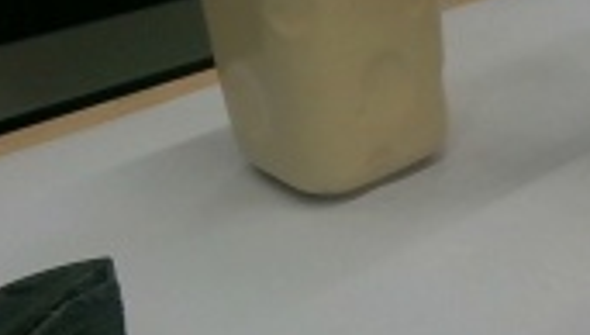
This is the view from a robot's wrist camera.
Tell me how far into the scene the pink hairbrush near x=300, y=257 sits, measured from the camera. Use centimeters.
Not found.
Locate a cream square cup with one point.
x=322, y=39
